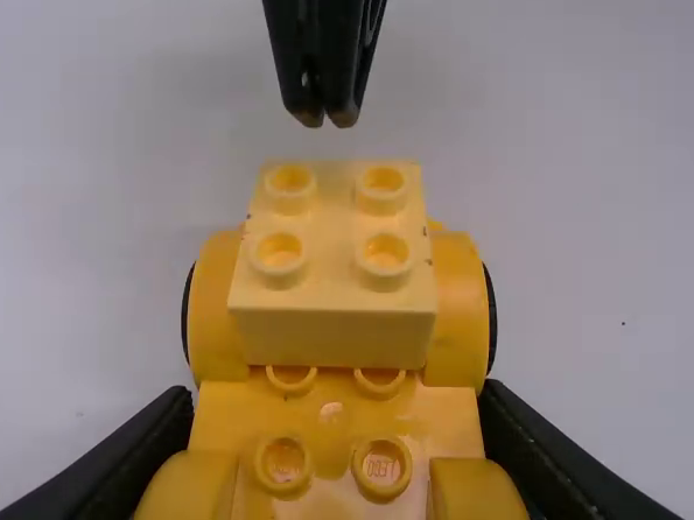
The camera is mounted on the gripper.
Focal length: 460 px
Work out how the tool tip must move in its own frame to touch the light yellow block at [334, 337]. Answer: 0.000 m right, 0.026 m up and 0.010 m back
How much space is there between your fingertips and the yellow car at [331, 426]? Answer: 0.018 m
